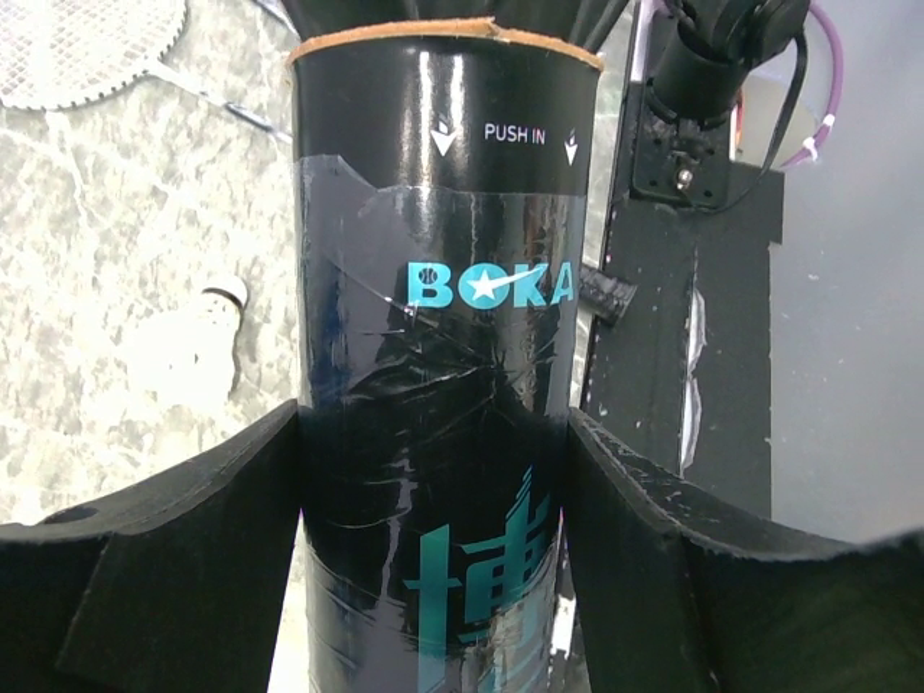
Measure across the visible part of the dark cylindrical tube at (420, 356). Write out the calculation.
Physical size ~ 5.6 cm
Opposite edges: (302, 356), (572, 356)
Apparent size = 572 - 302 = 270 px
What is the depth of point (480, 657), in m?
0.12
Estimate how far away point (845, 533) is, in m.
0.33
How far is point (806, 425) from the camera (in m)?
0.35
